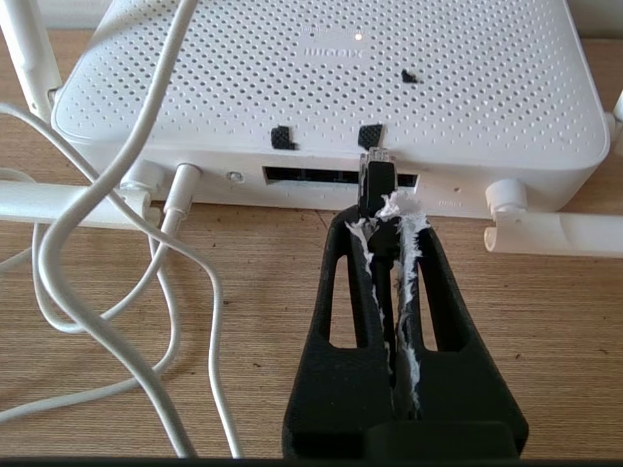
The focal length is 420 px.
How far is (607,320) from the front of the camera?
144mm

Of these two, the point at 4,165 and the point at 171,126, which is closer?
the point at 171,126

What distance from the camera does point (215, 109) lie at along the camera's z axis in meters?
0.151

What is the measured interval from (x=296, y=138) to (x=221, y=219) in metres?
0.050

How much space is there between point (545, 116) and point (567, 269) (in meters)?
0.058

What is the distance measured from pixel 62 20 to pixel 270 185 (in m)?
0.174

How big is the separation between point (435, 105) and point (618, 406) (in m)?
0.117

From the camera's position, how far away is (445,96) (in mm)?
151

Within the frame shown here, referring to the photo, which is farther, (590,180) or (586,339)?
(590,180)

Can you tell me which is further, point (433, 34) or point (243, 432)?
point (433, 34)

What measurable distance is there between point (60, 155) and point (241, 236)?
9.3cm

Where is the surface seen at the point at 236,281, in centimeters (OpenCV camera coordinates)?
(-2.7, 1.8, 15.9)

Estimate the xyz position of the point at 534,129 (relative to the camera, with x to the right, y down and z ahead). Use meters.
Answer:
(0.077, -0.036, 0.143)

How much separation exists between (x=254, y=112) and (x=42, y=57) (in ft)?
0.277

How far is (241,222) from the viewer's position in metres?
0.171

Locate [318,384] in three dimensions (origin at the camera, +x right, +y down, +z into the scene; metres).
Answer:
(0.001, 0.026, 0.073)

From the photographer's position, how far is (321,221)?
0.558ft

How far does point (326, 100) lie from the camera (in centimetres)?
15.1

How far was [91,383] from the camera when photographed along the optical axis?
0.476ft

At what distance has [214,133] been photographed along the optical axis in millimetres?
147

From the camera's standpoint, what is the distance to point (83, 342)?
15.2cm
